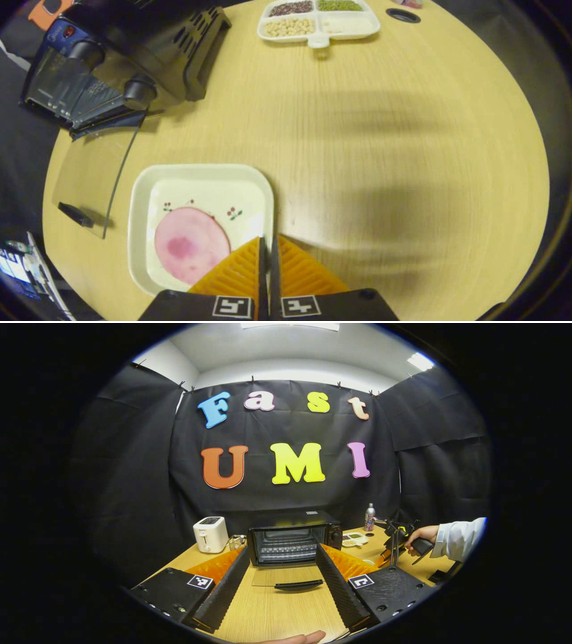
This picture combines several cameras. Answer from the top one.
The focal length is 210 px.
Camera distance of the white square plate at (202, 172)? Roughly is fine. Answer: 0.17 m from the camera.
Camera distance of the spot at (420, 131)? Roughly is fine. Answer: 0.15 m from the camera.
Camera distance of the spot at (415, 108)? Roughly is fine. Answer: 0.16 m from the camera.
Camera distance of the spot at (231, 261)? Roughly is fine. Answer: 0.11 m from the camera.
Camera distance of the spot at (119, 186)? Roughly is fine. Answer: 0.21 m from the camera.
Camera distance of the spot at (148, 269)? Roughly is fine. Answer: 0.16 m from the camera.
